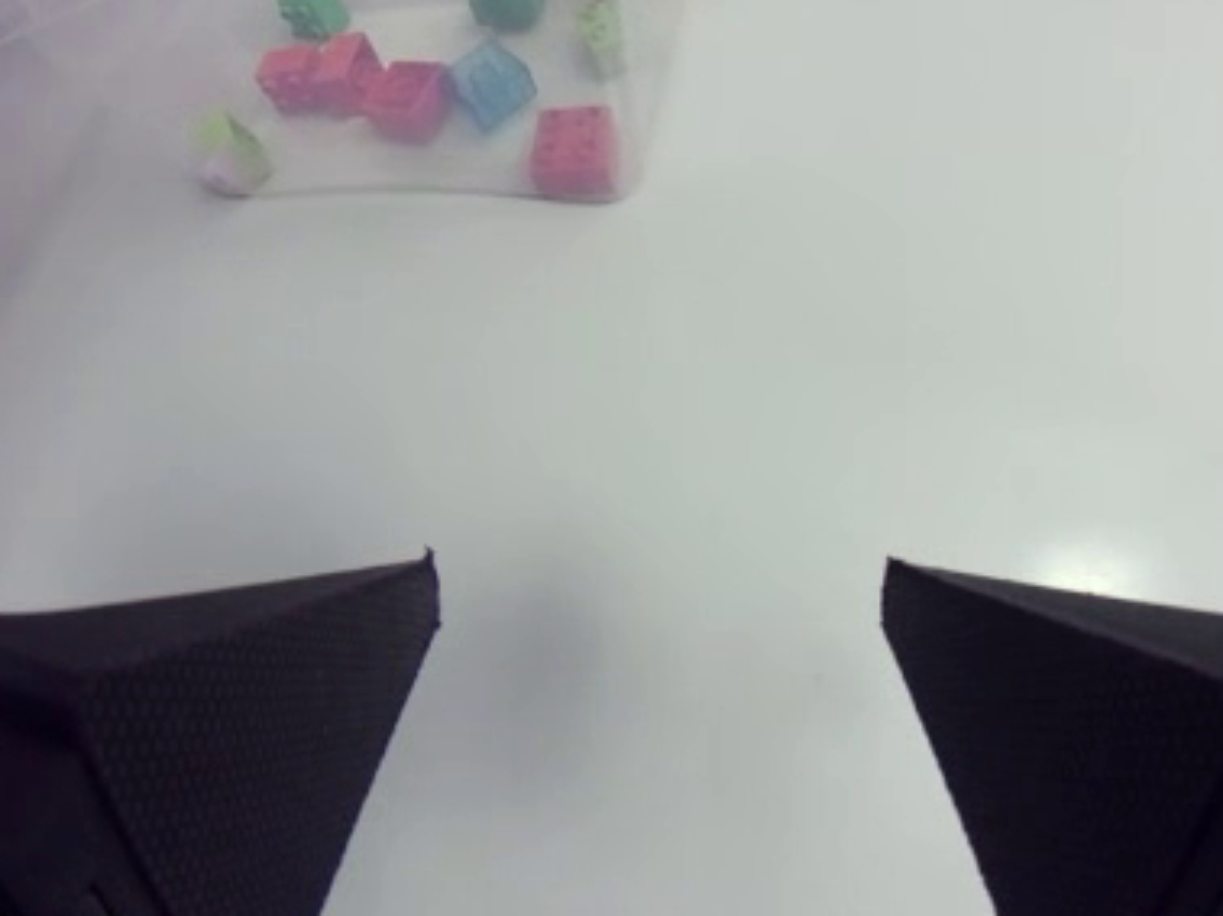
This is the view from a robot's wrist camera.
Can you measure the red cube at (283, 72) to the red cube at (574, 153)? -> Approx. 115 mm
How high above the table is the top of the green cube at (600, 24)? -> Approx. 111 mm
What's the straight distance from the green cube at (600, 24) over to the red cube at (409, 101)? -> Approx. 88 mm
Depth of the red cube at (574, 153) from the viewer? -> Approx. 263 mm
